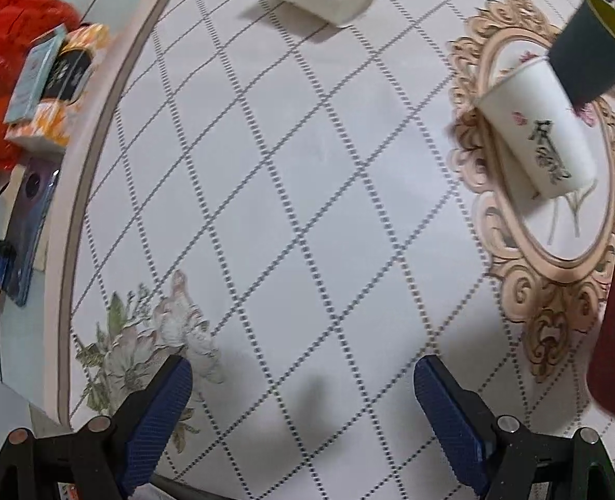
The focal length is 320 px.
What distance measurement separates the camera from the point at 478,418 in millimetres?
70

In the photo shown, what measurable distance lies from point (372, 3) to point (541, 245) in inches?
9.74

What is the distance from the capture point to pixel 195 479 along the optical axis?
0.199m

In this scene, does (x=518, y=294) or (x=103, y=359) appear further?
(x=103, y=359)

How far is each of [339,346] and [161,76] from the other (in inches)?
10.93

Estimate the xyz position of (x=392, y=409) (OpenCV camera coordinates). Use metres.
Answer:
(0.059, 0.108, 0.193)

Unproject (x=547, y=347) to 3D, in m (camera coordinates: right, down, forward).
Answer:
(0.185, 0.071, 0.184)

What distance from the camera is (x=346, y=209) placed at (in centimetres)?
21.2

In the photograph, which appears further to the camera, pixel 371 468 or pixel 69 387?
pixel 69 387

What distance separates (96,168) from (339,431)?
0.300 m

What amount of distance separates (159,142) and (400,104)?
7.62 inches

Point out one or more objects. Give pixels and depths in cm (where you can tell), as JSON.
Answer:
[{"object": "dark green cup", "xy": [598, 49]}, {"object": "patterned tablecloth", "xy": [279, 187], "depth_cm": 21.8}, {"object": "phone", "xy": [29, 223], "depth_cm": 23.8}]

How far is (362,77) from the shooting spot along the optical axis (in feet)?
0.724

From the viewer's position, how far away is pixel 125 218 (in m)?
0.230

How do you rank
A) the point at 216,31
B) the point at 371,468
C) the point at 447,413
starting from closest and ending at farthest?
the point at 447,413 → the point at 371,468 → the point at 216,31

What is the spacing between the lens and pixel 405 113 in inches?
8.43

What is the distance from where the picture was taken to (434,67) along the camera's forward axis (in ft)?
0.709

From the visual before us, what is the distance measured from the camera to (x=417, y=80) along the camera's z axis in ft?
0.710
